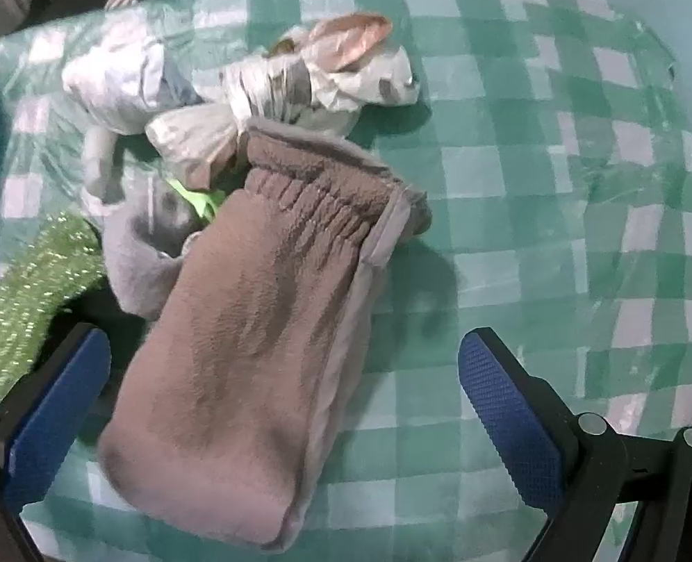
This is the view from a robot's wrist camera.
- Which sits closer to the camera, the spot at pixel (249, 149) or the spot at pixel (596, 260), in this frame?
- The spot at pixel (249, 149)
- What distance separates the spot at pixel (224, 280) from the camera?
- 16.0 cm
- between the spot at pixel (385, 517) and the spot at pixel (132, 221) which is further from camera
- The spot at pixel (385, 517)
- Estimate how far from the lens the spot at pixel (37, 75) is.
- 21.9 cm
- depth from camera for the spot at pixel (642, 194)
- 22.7 cm
